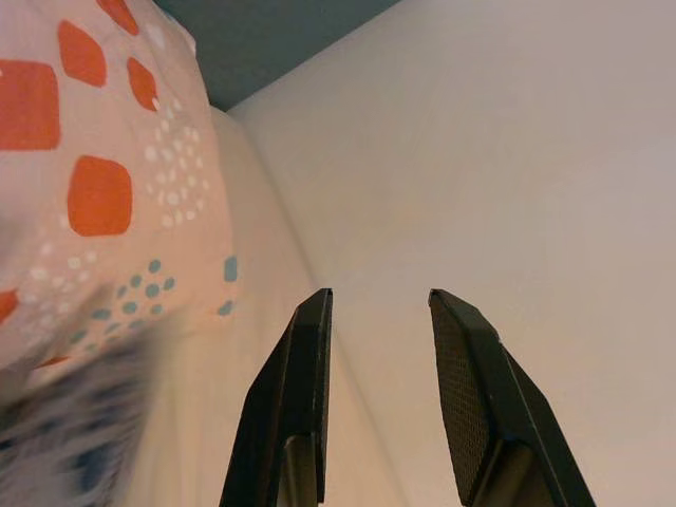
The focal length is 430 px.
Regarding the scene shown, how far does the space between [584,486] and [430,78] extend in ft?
2.612

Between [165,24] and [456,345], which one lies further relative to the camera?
[165,24]

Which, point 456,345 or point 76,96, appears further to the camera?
point 76,96

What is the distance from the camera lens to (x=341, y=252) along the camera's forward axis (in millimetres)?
830

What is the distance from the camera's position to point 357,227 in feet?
2.681

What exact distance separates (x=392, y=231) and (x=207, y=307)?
1.364 feet

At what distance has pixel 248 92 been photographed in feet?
2.713

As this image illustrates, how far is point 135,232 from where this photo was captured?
1.092ft

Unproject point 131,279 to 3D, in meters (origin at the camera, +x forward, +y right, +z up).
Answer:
(0.341, -0.165, -0.025)

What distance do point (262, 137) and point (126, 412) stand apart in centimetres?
57.9

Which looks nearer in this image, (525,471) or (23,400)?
(525,471)

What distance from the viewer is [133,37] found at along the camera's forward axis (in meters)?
0.332

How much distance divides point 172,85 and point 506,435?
1.329 ft

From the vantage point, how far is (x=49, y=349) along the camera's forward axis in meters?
0.306

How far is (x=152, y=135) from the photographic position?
348 millimetres

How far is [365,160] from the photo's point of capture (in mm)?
803

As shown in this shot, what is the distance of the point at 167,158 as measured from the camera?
368 mm

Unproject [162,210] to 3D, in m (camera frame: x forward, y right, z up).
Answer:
(0.364, -0.150, 0.032)

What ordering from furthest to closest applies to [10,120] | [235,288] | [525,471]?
[235,288], [10,120], [525,471]

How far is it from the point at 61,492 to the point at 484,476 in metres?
0.365

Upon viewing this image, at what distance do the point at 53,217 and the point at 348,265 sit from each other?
1.989 ft

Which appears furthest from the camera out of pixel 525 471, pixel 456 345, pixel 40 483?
pixel 40 483

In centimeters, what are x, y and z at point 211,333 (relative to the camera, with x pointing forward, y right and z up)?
(54.0, -15.9, -10.7)
